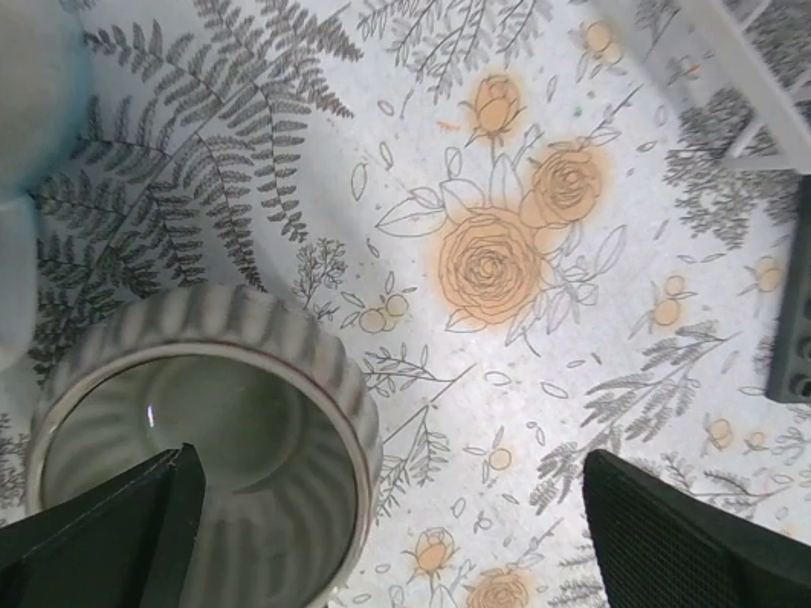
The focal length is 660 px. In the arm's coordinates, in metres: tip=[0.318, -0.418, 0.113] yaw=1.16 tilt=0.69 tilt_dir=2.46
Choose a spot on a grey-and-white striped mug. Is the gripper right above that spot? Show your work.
Grey-and-white striped mug: at (254, 413)
Spot straight below the gripper: (368, 421)
Gap right in the picture ~ -0.031 m
Gap up in the picture ~ -0.014 m
Picture right, in the arm's axes = (cos(yaw), sin(yaw)) = (cos(1.16), sin(1.16)) = (0.399, 0.917)
Picture up, in the arm's axes = (-sin(yaw), cos(yaw)) = (-0.917, 0.399)
Move = gap right * picture right + gap up * picture up = -0.031 * (0.399, 0.917) + (-0.014) * (-0.917, 0.399) = (0.000, -0.034) m
Target = tip + move = (0.318, -0.418) + (0.000, -0.034) = (0.318, -0.452) m
Length of the move = sqrt(0.000**2 + (-0.034)**2) = 0.034 m
Lined up (within 0.02 m)? 0.034 >= 0.02, so no
